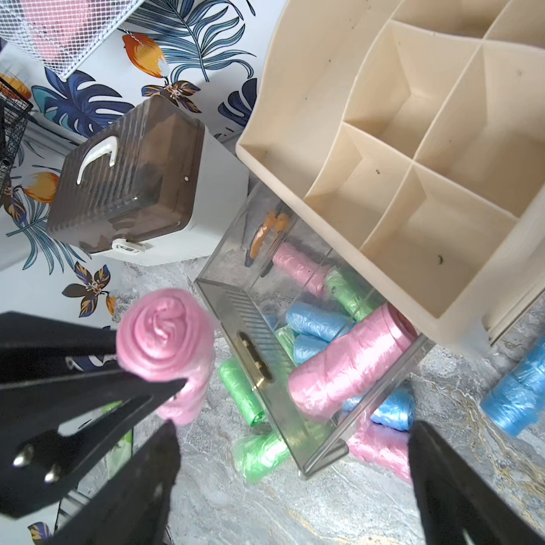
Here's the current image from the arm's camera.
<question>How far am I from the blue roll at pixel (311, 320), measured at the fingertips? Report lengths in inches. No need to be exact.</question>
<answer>13 in.</answer>
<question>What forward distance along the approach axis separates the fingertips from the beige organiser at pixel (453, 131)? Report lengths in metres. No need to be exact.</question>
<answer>0.10 m.</answer>
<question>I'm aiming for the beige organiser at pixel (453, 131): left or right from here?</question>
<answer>Right.</answer>
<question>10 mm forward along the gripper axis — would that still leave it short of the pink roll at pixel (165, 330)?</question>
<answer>Yep.</answer>
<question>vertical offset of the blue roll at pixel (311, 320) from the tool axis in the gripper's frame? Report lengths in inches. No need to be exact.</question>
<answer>6 in down.</answer>
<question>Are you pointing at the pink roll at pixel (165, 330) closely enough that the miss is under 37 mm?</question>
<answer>Nope.</answer>
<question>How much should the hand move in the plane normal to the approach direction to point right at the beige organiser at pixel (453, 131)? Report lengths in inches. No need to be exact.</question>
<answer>3 in to the right / 3 in up.</answer>
